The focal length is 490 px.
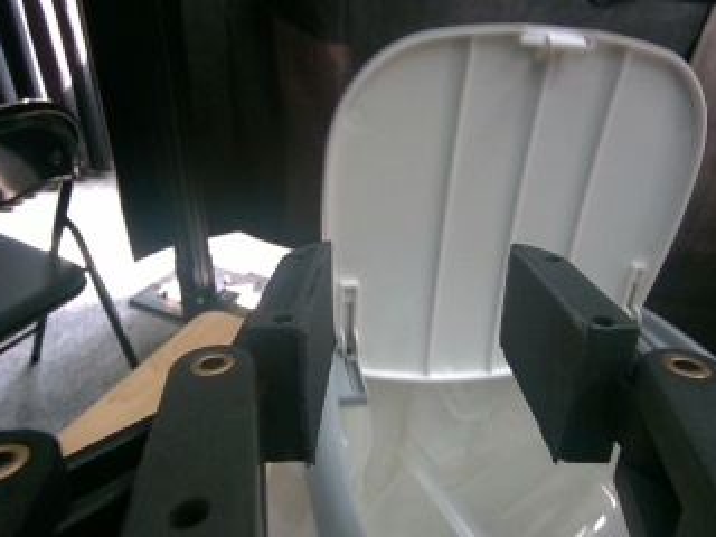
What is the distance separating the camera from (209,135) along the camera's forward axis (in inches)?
55.07

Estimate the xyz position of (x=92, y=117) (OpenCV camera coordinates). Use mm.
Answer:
(-1160, -662, 2164)

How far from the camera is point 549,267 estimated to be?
0.09 m

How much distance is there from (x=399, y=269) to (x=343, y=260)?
25 millimetres

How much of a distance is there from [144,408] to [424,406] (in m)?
0.32

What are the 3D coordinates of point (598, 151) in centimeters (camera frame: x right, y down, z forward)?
(10.1, -4.9, 19.9)

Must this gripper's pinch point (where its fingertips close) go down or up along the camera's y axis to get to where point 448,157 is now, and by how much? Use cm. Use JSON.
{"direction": "up", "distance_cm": 4.5}

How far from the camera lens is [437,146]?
183 mm

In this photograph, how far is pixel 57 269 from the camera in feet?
3.12

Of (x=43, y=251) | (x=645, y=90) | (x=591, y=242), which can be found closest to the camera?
(x=645, y=90)

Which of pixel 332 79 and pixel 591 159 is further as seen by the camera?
pixel 332 79

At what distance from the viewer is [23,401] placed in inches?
47.45

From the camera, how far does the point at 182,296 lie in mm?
1564

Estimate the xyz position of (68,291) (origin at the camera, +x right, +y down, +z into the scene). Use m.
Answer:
(-0.550, 0.045, 0.939)

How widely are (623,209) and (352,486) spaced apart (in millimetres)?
167

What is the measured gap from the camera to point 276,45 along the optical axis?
125.8 cm

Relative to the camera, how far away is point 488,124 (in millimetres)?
184

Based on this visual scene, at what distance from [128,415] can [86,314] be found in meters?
1.19

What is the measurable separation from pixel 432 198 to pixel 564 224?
0.07 m

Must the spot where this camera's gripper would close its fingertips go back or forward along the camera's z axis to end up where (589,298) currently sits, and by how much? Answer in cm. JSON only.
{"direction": "back", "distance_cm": 3.1}

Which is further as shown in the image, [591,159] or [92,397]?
[92,397]

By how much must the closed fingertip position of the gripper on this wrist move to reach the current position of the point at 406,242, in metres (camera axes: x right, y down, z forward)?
(0.006, -0.013, 0.087)

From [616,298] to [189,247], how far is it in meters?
1.40

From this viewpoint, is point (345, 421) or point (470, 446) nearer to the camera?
point (345, 421)

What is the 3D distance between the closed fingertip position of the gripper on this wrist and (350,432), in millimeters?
91

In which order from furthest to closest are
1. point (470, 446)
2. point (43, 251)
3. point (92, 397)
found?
point (92, 397) > point (43, 251) > point (470, 446)

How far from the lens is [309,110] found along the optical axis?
1313 millimetres
